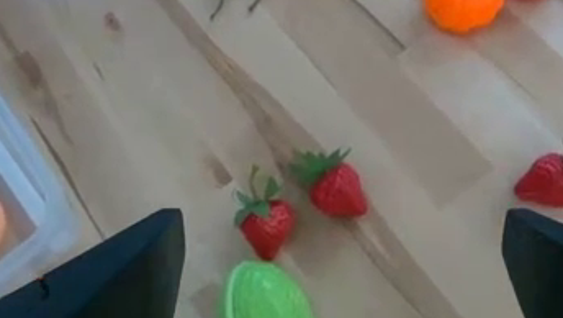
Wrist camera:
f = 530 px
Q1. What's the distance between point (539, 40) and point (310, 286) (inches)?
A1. It's about 8.7 inches.

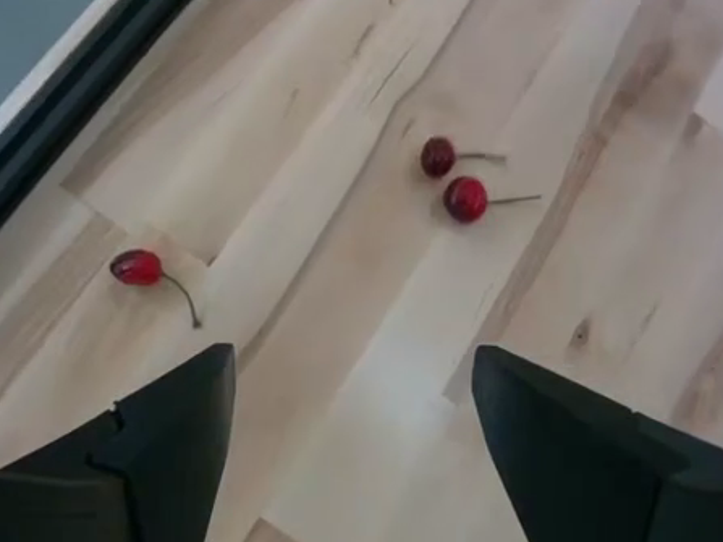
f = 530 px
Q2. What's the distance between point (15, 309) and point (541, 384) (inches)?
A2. It's about 9.7 inches.

